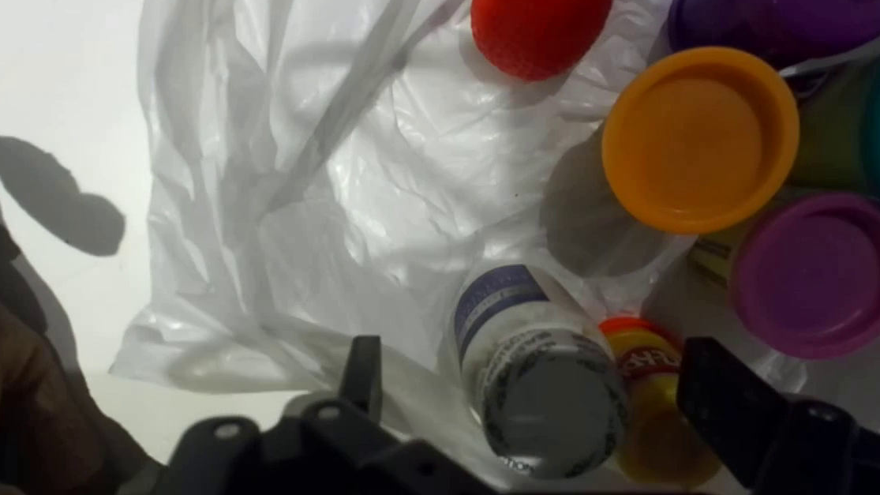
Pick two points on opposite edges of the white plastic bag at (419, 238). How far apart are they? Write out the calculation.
True size ≈ 18.7 cm
Edge pixels: (151, 238), (690, 238)
Size in pixels = 690 − 151 = 539 px
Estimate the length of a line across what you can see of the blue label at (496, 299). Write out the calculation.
True size ≈ 3.1 cm
Edge pixels: (454, 328), (532, 276)
Size in pixels = √((532 − 454)² + (328 − 276)²) = 94 px
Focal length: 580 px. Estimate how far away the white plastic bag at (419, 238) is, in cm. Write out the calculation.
Depth = focal length × true size ÷ size in pixels = 580 × 18.7 ÷ 539 = 20.1 cm
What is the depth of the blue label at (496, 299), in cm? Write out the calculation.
Depth = focal length × true size ÷ size in pixels = 580 × 3.1 ÷ 94 = 19.1 cm
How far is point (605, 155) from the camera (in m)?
0.166
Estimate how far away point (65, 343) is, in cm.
24.1
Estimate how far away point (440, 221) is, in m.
0.219
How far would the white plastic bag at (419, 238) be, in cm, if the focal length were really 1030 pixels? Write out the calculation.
Depth = focal length × true size ÷ size in pixels = 1030 × 18.7 ÷ 539 = 35.7 cm
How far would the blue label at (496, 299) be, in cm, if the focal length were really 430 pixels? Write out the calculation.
Depth = focal length × true size ÷ size in pixels = 430 × 3.1 ÷ 94 = 14.2 cm
